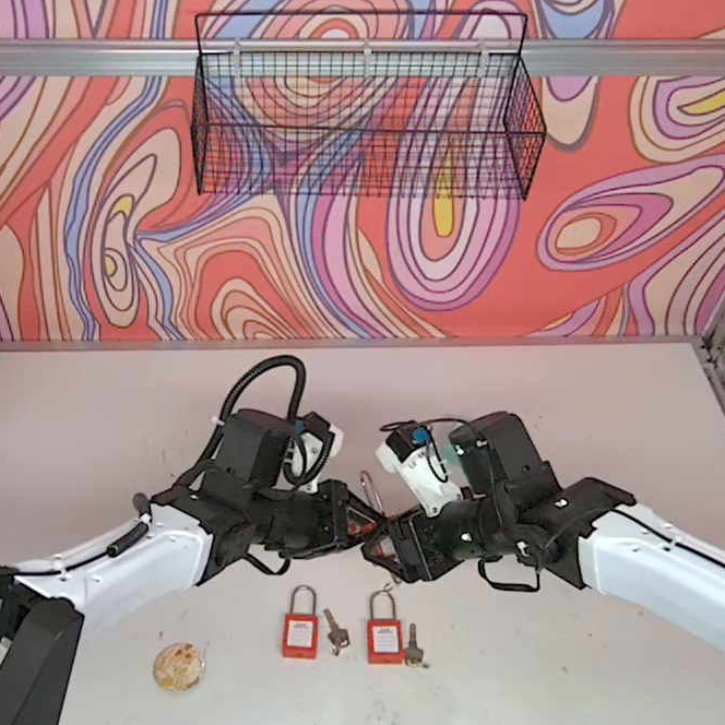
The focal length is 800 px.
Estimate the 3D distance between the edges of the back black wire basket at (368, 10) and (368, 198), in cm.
23.8
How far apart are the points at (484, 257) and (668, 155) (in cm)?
27.0
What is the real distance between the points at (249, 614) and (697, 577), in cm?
53.4
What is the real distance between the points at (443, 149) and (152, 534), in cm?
69.3
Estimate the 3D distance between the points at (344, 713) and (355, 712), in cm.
1.2
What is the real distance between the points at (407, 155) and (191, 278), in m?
0.36
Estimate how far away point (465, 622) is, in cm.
94.4
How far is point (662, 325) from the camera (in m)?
1.28
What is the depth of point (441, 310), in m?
1.25
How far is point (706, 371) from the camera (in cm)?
123.8
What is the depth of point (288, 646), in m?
0.91
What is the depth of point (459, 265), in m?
1.19
